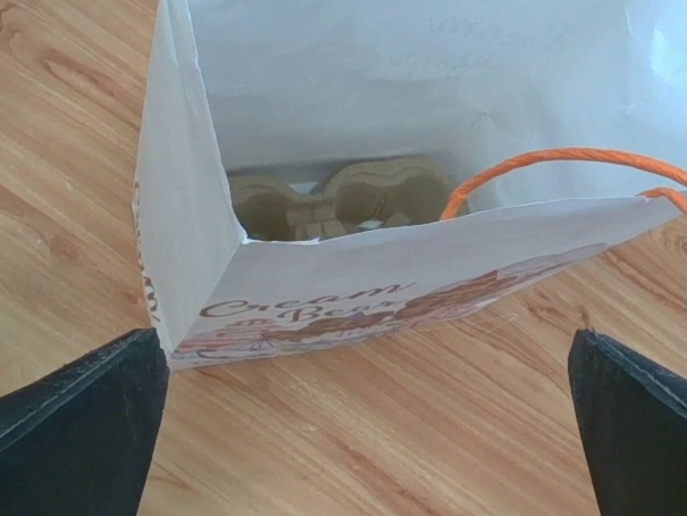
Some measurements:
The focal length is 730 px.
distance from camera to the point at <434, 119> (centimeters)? It's about 44 cm away.
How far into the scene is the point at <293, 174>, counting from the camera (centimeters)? That's 48 cm.
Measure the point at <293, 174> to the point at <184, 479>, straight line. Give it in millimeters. ~200 mm
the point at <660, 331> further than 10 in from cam Yes.
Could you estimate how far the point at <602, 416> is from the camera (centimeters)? I'd estimate 13 cm.
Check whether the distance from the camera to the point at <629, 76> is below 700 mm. Yes.
